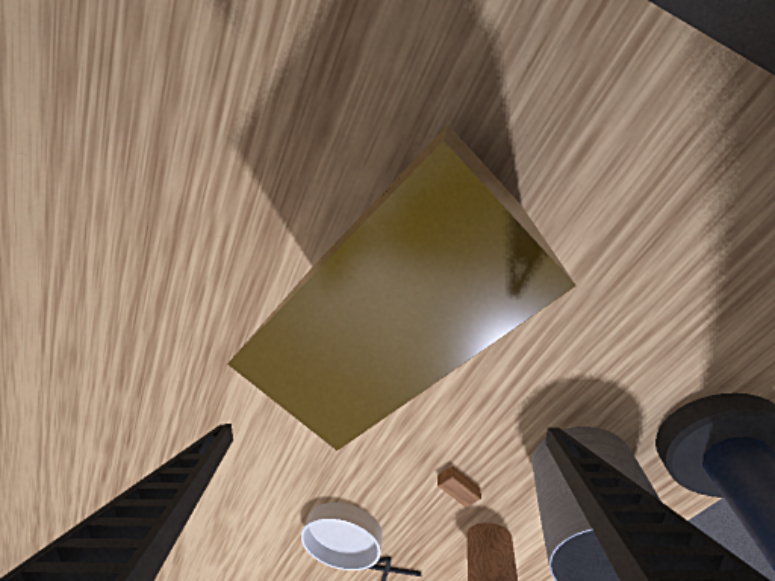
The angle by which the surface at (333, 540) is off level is 1°.
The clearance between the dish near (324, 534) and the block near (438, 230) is 8.7 inches.
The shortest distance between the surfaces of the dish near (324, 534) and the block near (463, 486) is 3.9 inches.
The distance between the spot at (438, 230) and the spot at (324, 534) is 16.6 inches.
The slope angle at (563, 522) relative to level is 89°.
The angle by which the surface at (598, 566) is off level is 88°.
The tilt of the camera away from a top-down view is 27°.
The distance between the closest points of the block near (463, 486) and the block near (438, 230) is 6.2 inches.
